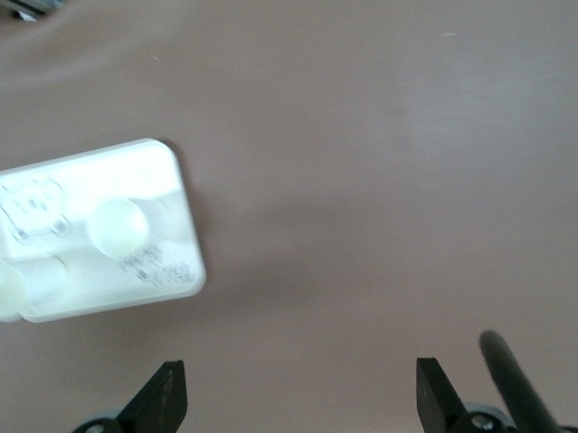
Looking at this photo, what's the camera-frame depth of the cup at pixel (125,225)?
49.4cm.
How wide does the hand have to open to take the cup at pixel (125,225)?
10.1cm.
